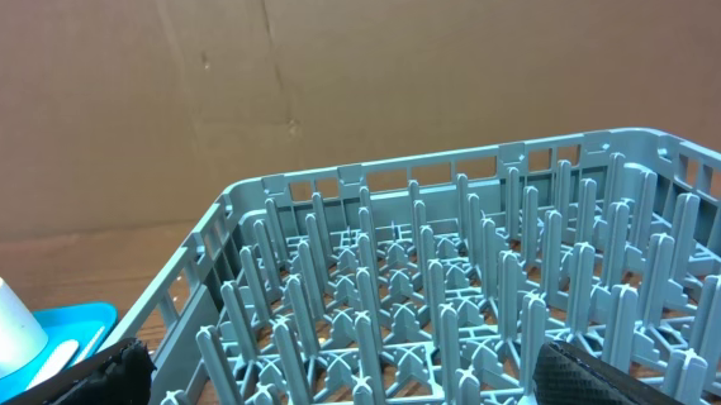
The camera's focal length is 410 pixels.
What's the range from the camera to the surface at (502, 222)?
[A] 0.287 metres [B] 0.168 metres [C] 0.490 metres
C

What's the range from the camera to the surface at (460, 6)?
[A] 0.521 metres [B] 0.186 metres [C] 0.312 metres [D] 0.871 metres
A

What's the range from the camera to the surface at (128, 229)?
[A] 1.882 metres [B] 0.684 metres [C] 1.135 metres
B

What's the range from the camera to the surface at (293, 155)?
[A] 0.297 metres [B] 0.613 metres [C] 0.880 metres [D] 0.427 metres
B

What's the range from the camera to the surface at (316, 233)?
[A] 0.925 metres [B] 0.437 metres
B

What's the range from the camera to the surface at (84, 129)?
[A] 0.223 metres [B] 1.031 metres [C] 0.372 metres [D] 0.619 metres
D

